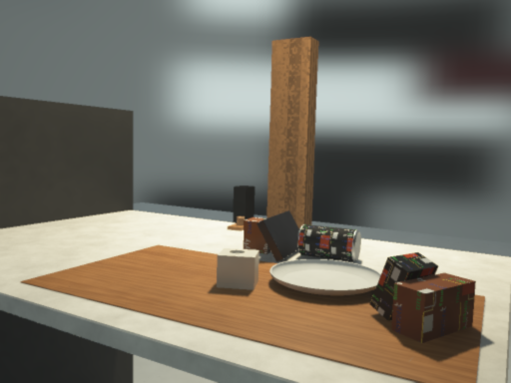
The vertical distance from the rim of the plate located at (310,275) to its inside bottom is 15 millimetres.
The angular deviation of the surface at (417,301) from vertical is 0 deg.
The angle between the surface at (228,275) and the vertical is 0 deg.
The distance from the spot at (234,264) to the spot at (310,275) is 153 millimetres.
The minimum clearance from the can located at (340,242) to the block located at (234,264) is 197 millimetres.
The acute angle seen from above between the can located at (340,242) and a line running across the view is 25 deg.
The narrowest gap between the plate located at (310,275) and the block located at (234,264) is 19 millimetres.
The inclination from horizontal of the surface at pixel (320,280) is 0 deg.
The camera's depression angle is 6 deg.
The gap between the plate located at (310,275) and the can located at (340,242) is 64 millimetres.
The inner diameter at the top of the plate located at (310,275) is 182 millimetres.
